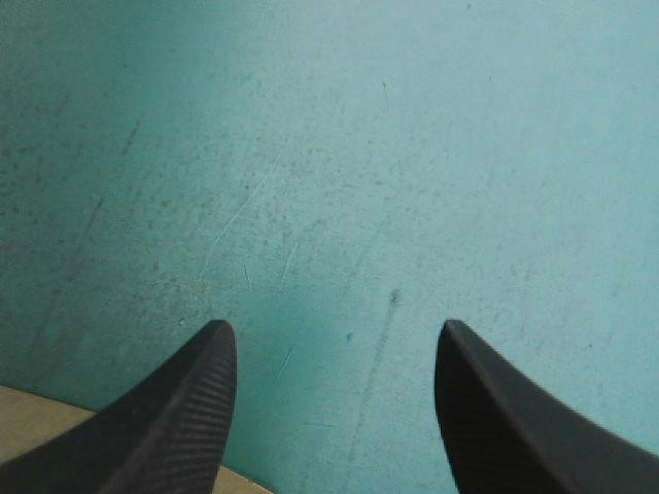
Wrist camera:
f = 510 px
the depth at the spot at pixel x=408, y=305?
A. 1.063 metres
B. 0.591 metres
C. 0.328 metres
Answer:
C.
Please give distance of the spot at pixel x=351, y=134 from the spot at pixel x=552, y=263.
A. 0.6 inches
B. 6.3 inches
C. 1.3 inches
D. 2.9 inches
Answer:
B.
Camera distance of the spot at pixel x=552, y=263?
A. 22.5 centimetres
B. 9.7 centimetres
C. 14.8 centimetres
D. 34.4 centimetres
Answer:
D.
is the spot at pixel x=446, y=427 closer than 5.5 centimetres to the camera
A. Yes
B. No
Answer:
B.
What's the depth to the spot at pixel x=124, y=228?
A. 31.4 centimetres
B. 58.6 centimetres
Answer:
A.
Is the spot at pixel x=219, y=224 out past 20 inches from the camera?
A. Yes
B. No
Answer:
B.
